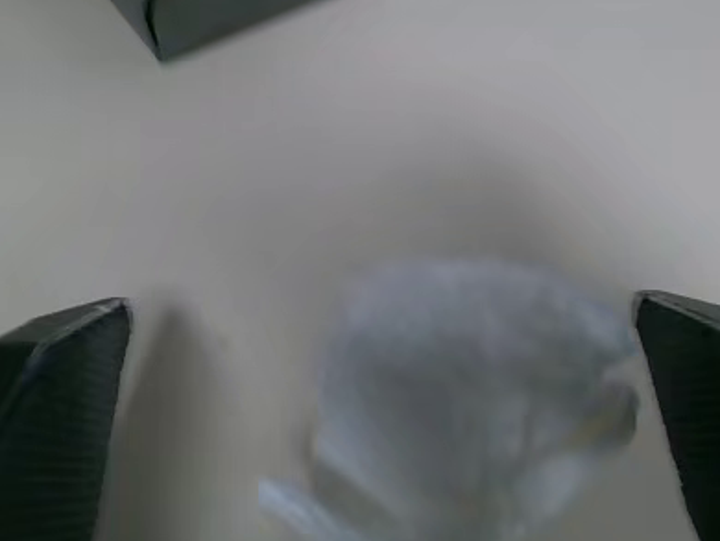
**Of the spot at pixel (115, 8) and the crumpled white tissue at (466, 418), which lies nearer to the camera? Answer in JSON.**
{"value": "crumpled white tissue at (466, 418)"}

